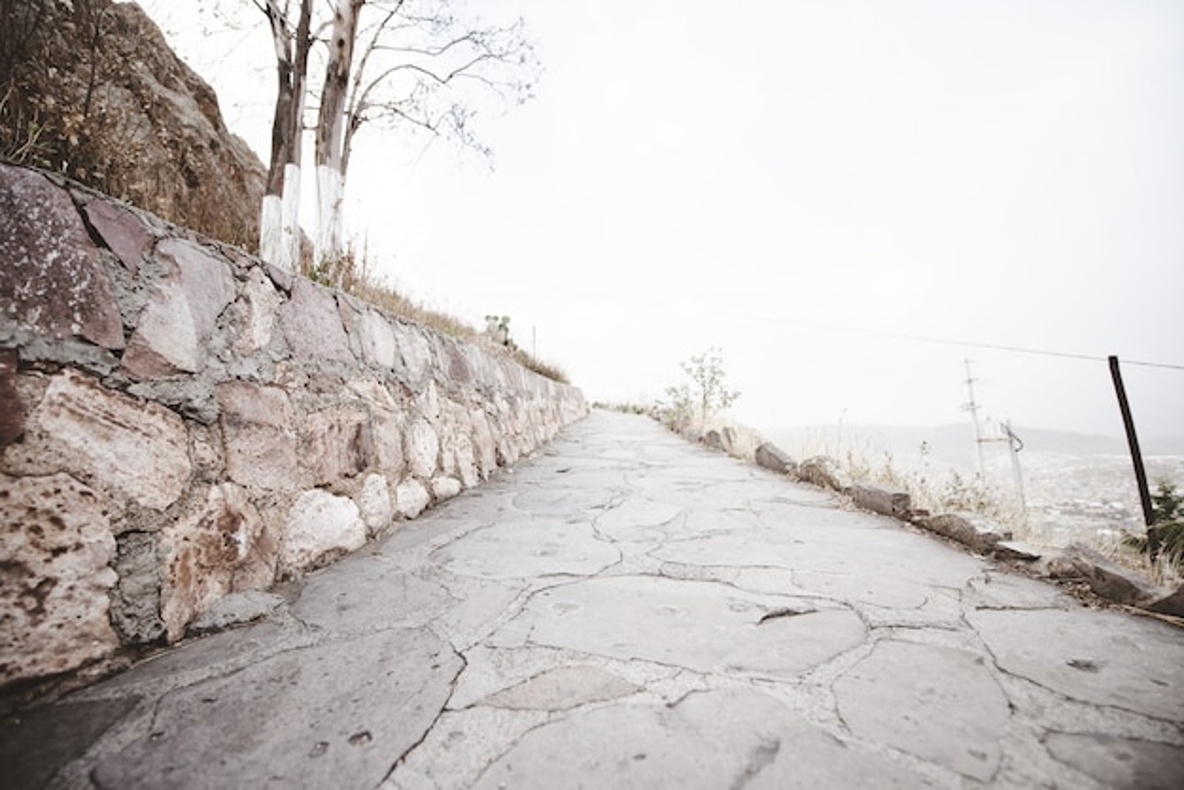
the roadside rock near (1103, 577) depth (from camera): 147.3 cm
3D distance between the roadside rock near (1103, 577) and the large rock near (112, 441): 239.4 cm
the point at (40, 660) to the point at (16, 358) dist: 57.4 cm
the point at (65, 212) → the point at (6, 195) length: 8.8 cm
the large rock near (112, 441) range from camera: 118.1 cm
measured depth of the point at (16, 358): 106.8 cm
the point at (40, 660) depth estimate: 106.3 cm
